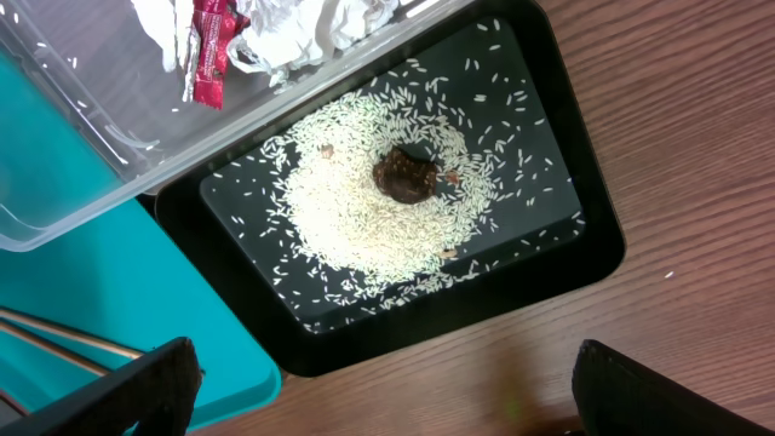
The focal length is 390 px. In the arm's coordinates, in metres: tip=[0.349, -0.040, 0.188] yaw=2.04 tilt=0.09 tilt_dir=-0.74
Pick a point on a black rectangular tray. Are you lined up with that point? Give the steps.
Black rectangular tray: at (601, 236)
Spot straight below the gripper: (409, 142)
Offset right in the picture ≈ 0.133 m
Offset up in the picture ≈ -0.056 m
Picture right, in the arm's axes = (cos(yaw), sin(yaw)) = (cos(2.04), sin(2.04)) = (-0.452, 0.892)
Picture up, in the arm's axes = (-sin(yaw), cos(yaw)) = (-0.892, -0.452)
Move = offset right * picture right + offset up * picture up = 0.133 * (-0.452, 0.892) + (-0.056) * (-0.892, -0.452) = (-0.010, 0.144) m
Target = tip + move = (0.349, -0.040) + (-0.010, 0.144) = (0.339, 0.104) m
Length of the move = sqrt((-0.010)^2 + 0.144^2) = 0.144 m
Lined up (within 0.02 m)? 0.144 >= 0.02, so no
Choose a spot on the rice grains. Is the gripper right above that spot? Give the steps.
Rice grains: at (362, 207)
Spot straight below the gripper: (409, 142)
Offset right in the picture ≈ -0.032 m
Offset up in the picture ≈ -0.049 m
Picture right, in the arm's axes = (cos(yaw), sin(yaw)) = (cos(2.04), sin(2.04)) = (-0.452, 0.892)
Picture up, in the arm's axes = (-sin(yaw), cos(yaw)) = (-0.892, -0.452)
Move = offset right * picture right + offset up * picture up = -0.032 * (-0.452, 0.892) + (-0.049) * (-0.892, -0.452) = (0.058, -0.006) m
Target = tip + move = (0.349, -0.040) + (0.058, -0.006) = (0.407, -0.046) m
Length of the move = sqrt(0.058^2 + (-0.006)^2) = 0.058 m
Lined up (within 0.02 m)? 0.058 >= 0.02, so no
